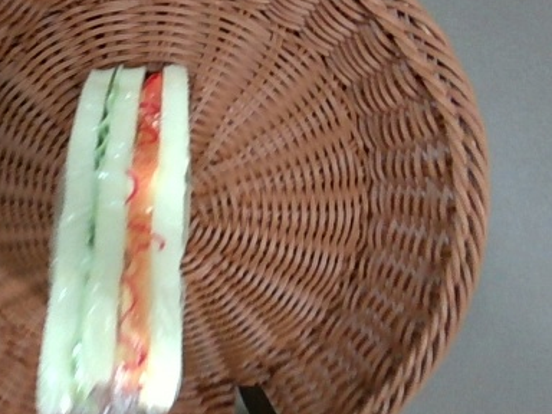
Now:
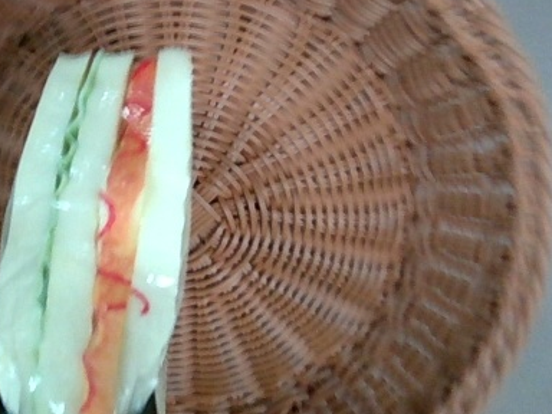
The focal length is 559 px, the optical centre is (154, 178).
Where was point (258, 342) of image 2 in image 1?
[225, 327]
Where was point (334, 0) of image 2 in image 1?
[303, 19]
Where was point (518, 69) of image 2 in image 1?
[458, 89]
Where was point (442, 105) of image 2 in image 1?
[394, 116]
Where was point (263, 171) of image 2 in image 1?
[236, 170]
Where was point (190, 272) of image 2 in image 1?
hidden
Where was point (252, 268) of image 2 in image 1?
[222, 258]
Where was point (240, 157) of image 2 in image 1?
[215, 156]
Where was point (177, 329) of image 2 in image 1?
hidden
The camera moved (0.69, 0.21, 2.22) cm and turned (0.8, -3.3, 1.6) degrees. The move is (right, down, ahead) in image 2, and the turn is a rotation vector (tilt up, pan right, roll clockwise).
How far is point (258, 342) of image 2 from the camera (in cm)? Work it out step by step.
Same point in image 1: (225, 327)
Lens distortion: small
Without the rotation = (225, 327) rotated by (-0.8, 3.3, -1.6) degrees = (263, 334)
Parallax in y = 334 − 342 = -8 px, too small to triangulate
Depth by eye ≈ 28.2 cm
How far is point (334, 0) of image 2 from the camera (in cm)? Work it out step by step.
Same point in image 1: (303, 19)
Lens distortion: small
Without the rotation = (303, 19) rotated by (-0.8, 3.3, -1.6) degrees = (333, 20)
Parallax in y = 20 − 0 = 20 px
Pixels from centre = 20 − 178 = -158 px
Depth = (focal length × move down − pixels from centre × move ahead) / parallax = (559 × 0.21 − (-158) × 2.22) / 20 = (117.39 − (-350.76)) / 20 = 468.15 / 20 = 23.4 cm
